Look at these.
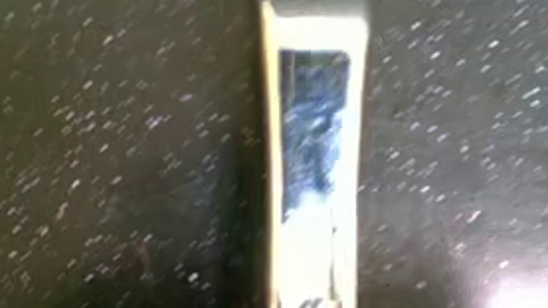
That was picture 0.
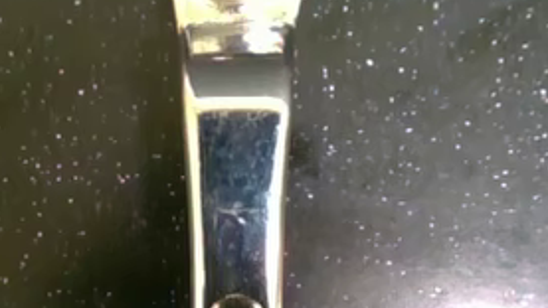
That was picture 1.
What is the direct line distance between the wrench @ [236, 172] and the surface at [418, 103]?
3.5 cm.
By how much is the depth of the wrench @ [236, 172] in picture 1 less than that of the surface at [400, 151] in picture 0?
2.0 cm.
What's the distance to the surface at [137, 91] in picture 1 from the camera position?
9.9 cm.
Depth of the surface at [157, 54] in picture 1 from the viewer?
9.9 cm.
